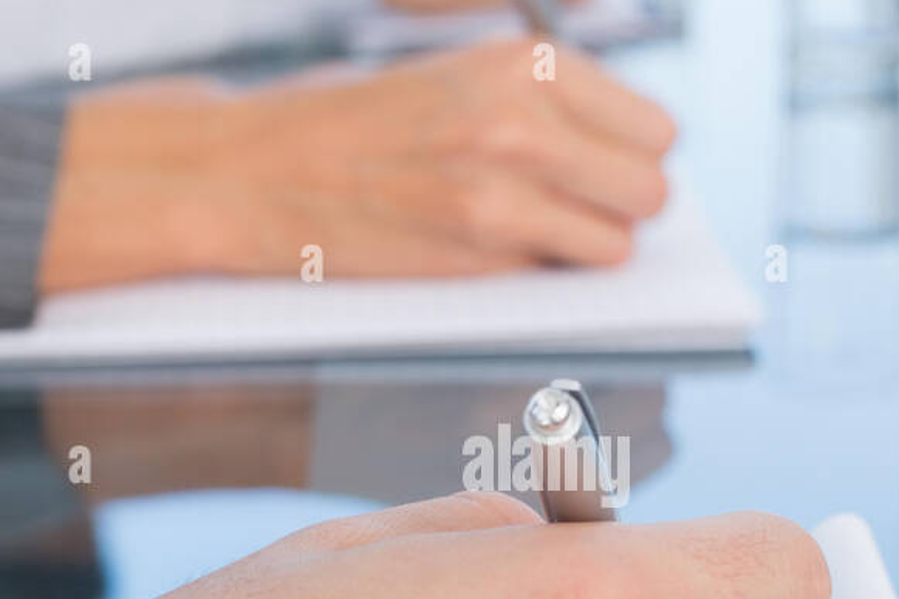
The distance from the camera to the spot at (497,463) is 0.80 m.
The distance from the camera to the spot at (115,540) is 0.76 m.
The distance from the camera to the silver pen located at (570,455) is 0.55 m.
The distance from the camera to the spot at (743,449) is 0.80 m.
The distance from the camera to the spot at (260,485) is 0.79 m.
Taking depth into account, the spot at (115,540) and the silver pen located at (570,455) are 0.23 m apart.
